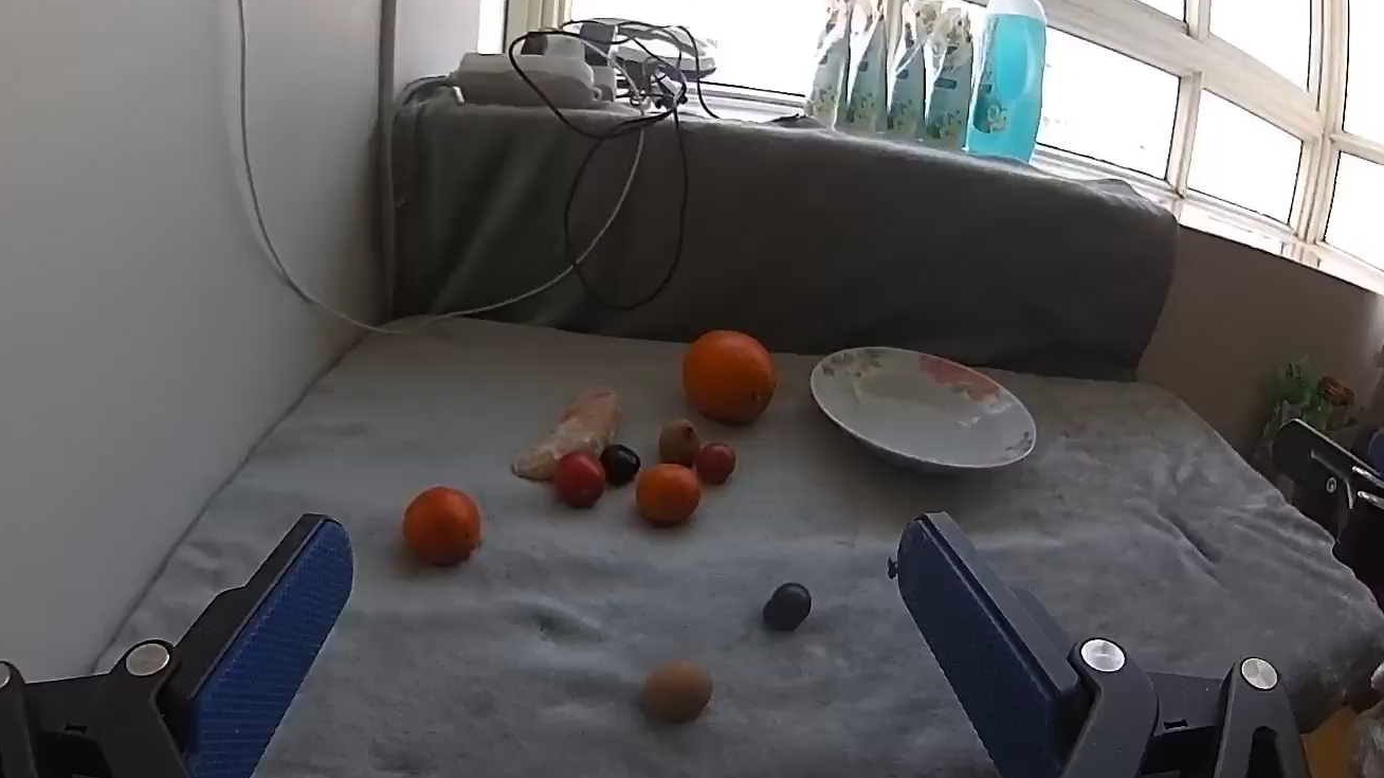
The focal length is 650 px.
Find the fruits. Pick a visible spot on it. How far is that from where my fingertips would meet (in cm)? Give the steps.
Where the fingertips would meet: at (627, 499), depth ≈ 13.1 cm
Fruits: at (667, 491), depth ≈ 35.0 cm
Forward = object depth − fingertip depth = 35.0 − 13.1 = 21.9 cm
Right of the fingertips ≈ 2.1 cm
Down from the fingertips ≈ 5.4 cm
Total distance = √(forward² + right² + down²) = √(21.9² + 2.1² + 5.4²) = 22.7 cm
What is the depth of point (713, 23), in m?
1.20
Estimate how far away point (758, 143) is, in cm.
52.7
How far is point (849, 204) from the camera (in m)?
0.54
